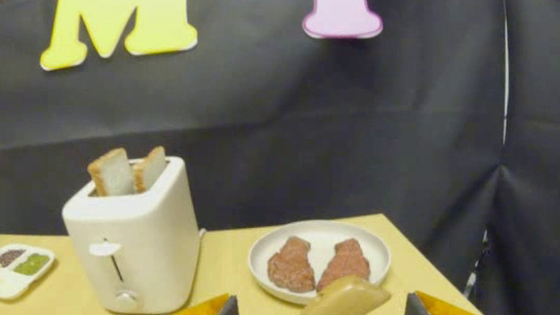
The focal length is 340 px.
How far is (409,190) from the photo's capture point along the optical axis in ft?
2.400

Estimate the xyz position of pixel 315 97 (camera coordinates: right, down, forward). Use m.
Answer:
(0.068, -0.136, 0.666)

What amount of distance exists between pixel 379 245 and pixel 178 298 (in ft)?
0.934

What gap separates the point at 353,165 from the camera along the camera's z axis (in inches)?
27.72

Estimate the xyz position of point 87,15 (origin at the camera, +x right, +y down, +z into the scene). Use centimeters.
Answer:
(-42.1, -34.3, 57.4)

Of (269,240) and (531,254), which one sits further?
(531,254)

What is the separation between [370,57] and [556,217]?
0.605m

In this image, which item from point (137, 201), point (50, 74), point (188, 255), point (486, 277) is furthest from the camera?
point (486, 277)

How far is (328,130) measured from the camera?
68.3 cm

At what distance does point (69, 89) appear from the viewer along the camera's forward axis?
0.594 meters

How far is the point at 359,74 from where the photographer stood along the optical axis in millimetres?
666

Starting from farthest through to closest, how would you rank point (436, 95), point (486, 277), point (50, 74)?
point (486, 277) > point (436, 95) > point (50, 74)

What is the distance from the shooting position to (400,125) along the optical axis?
0.699 m

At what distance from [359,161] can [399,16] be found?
0.378 metres

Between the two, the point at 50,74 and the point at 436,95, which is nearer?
the point at 50,74

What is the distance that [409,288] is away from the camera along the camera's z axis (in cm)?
37.6

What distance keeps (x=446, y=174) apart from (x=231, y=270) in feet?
1.843

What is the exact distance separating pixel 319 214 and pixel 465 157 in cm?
38.9

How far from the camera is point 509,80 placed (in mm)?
691

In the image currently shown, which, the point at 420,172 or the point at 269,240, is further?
the point at 420,172

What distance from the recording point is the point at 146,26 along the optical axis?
1.980 ft

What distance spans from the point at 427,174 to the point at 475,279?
456 mm

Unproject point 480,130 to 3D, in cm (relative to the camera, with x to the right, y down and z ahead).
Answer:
(48.8, -8.1, 72.5)
